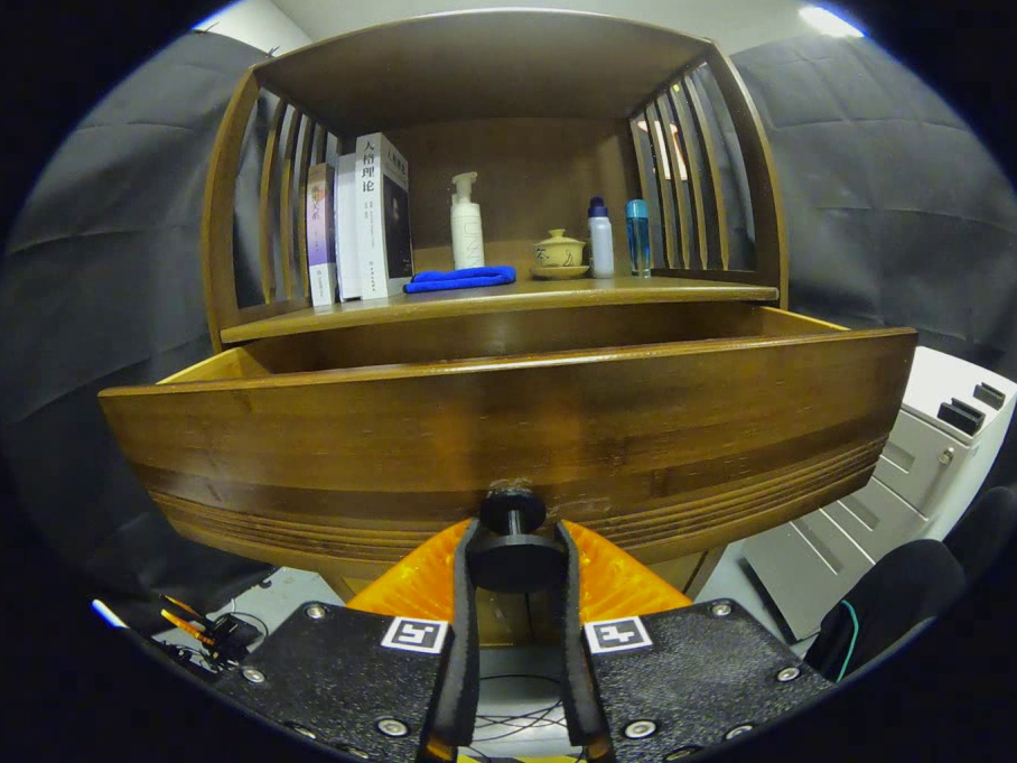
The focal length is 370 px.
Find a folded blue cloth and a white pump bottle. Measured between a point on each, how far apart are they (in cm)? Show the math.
Folded blue cloth: at (462, 280), depth ≈ 44.8 cm
White pump bottle: at (465, 224), depth ≈ 46.8 cm
Gap in the image plane ≈ 10.2 cm
Depth gap = 46.8 - 44.8 = 2.0 cm
Distance = sqrt(gap in the image plane^2 + depth gap^2) = sqrt(10.2^2 + 2.0^2) = 10.4 cm
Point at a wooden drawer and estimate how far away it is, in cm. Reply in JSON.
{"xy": [509, 426], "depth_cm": 14.5}
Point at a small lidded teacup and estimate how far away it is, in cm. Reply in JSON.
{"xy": [561, 252], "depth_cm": 47.9}
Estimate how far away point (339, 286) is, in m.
0.43
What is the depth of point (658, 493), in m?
0.16
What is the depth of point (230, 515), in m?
0.15
